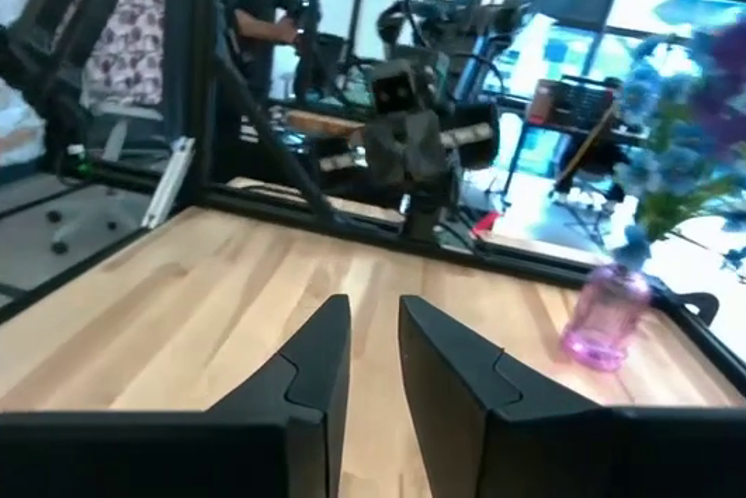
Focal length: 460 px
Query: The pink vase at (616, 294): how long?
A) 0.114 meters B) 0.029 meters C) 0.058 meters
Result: A
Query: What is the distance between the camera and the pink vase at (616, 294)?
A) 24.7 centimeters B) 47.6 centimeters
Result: B
